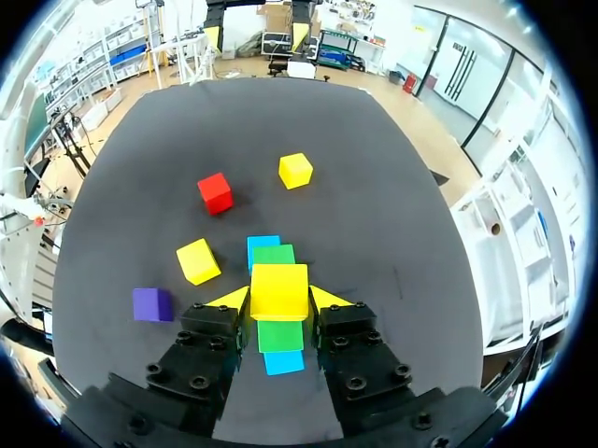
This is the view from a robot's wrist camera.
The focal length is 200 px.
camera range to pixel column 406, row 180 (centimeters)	28.9
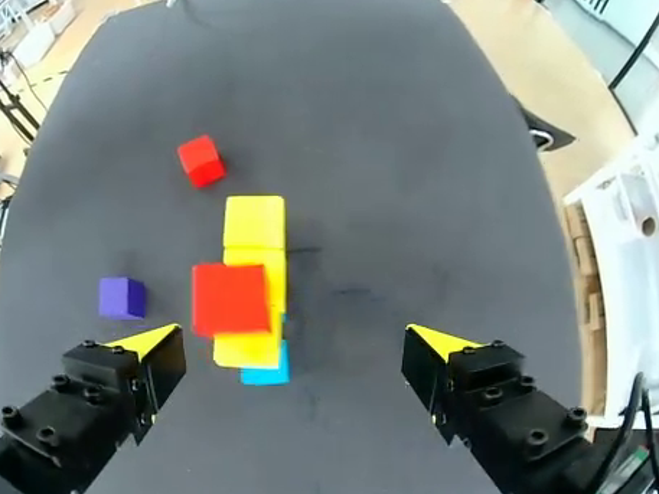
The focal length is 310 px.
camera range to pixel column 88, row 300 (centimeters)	21.3
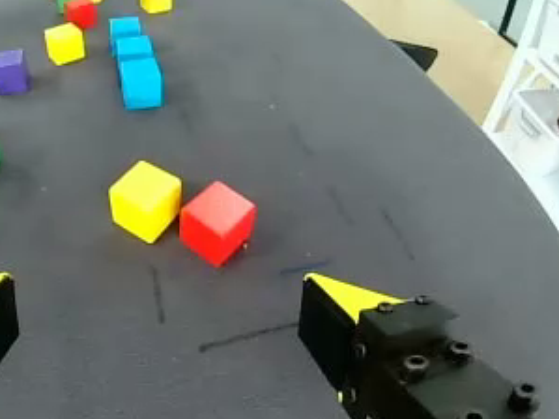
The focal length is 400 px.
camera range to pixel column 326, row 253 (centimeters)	24.6
